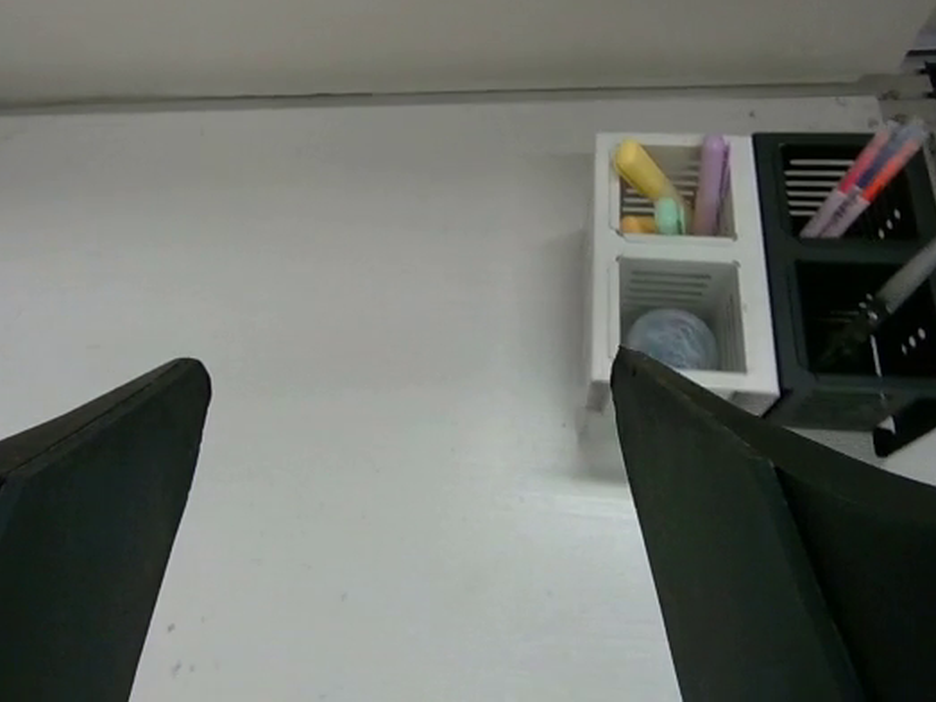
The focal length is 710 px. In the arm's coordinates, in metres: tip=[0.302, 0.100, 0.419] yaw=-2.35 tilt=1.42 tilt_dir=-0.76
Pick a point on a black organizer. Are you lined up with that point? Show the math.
Black organizer: at (917, 378)
Going straight down, the gripper lands at: (508, 602)
Offset right in the image ≈ 0.244 m
Offset up in the image ≈ 0.095 m
Image right, in the arm's axes = (cos(yaw), sin(yaw)) = (cos(-2.35), sin(-2.35)) = (-0.703, -0.711)
Image up, in the arm's axes = (-sin(yaw), cos(yaw)) = (0.711, -0.703)
Move = offset right * image right + offset up * image up = 0.244 * (-0.703, -0.711) + 0.095 * (0.711, -0.703) = (-0.104, -0.240) m
New position = tip + move = (0.302, 0.100) + (-0.104, -0.240) = (0.198, -0.140) m
Length of the move = sqrt((-0.104)^2 + (-0.240)^2) = 0.262 m
Lined up (within 0.02 m)? 0.262 >= 0.02, so no
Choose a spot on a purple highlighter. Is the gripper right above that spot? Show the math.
Purple highlighter: at (713, 151)
Going straight down, the gripper lands at: (508, 602)
Offset right in the image ≈ 0.163 m
Offset up in the image ≈ 0.261 m
Image right, in the arm's axes = (cos(yaw), sin(yaw)) = (cos(-2.35), sin(-2.35)) = (-0.703, -0.711)
Image up, in the arm's axes = (-sin(yaw), cos(yaw)) = (0.711, -0.703)
Move = offset right * image right + offset up * image up = 0.163 * (-0.703, -0.711) + 0.261 * (0.711, -0.703) = (0.071, -0.299) m
New position = tip + move = (0.302, 0.100) + (0.071, -0.299) = (0.373, -0.199) m
Length of the move = sqrt(0.071^2 + (-0.299)^2) = 0.307 m
Lined up (within 0.02 m)? 0.307 >= 0.02, so no
